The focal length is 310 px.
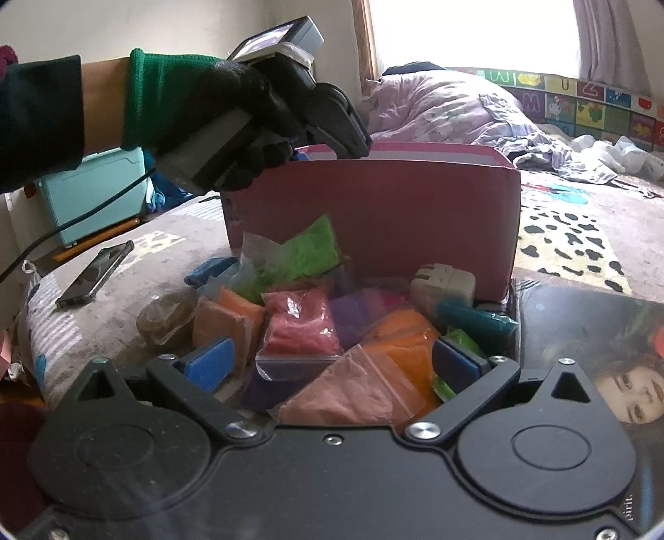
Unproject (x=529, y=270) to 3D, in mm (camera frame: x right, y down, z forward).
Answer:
(196, 2, 265)

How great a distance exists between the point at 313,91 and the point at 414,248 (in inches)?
5.65

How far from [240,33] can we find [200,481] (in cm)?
236.2

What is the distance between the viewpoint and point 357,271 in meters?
0.250

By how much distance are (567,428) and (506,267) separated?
18.3 centimetres

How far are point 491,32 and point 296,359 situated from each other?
187.1 cm

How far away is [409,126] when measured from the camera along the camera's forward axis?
3.624 ft

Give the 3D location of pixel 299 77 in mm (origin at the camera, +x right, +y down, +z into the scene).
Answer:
(-24, -138, 193)

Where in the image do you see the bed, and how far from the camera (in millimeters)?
[581,237], 316 millimeters

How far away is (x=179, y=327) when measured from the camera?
0.209m

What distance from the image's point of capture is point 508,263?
205 millimetres

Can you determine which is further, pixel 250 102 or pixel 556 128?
pixel 556 128

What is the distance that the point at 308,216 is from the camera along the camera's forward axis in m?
0.256

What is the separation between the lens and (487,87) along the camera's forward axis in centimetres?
106.5

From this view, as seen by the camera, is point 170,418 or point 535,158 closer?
point 170,418

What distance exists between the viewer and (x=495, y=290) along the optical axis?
216 mm

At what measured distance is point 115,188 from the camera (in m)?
0.943

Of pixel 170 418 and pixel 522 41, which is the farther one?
pixel 522 41
